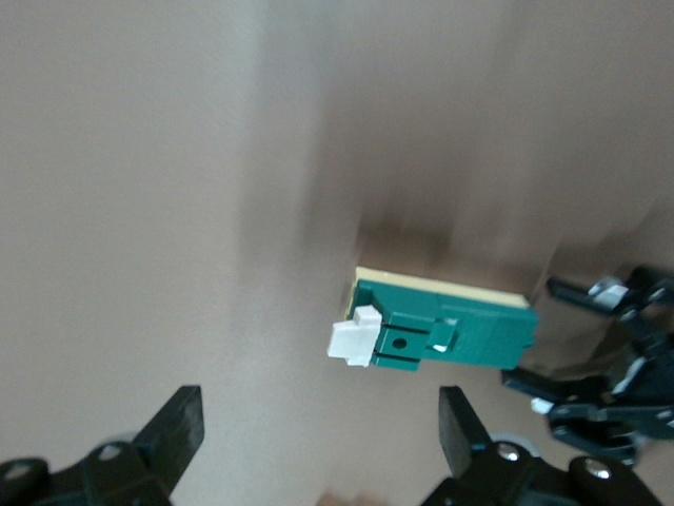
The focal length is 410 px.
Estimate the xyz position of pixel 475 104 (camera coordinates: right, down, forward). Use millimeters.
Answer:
(77, -84, 229)

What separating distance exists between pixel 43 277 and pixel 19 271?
0.01 m

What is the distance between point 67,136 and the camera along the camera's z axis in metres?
0.23

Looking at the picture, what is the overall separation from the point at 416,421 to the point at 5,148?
0.34 m

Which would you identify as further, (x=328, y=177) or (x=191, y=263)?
(x=191, y=263)

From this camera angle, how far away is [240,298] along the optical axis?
0.28m

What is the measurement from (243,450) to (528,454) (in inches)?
11.96

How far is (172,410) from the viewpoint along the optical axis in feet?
0.43

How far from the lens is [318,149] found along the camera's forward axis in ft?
0.79

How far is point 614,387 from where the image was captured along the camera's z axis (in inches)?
10.62

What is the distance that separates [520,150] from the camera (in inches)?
9.44

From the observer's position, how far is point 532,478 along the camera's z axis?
0.10 meters

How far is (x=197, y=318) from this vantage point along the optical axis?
0.955ft

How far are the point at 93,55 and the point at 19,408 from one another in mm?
288

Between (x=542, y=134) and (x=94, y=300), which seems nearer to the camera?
(x=542, y=134)

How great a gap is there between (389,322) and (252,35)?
0.17 metres

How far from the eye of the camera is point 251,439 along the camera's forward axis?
0.34 meters

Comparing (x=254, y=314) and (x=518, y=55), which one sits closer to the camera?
(x=518, y=55)

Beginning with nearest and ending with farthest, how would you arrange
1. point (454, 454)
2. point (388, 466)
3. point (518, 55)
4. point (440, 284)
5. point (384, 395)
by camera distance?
point (454, 454), point (518, 55), point (440, 284), point (384, 395), point (388, 466)

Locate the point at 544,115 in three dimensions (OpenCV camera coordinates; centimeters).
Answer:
(11.7, -8.0, 23.1)

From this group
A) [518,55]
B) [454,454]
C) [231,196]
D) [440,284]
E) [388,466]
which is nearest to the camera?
[454,454]

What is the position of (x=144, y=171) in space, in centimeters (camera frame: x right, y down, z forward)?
(-11.8, -5.0, 24.5)

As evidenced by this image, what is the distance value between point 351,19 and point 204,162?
114 millimetres
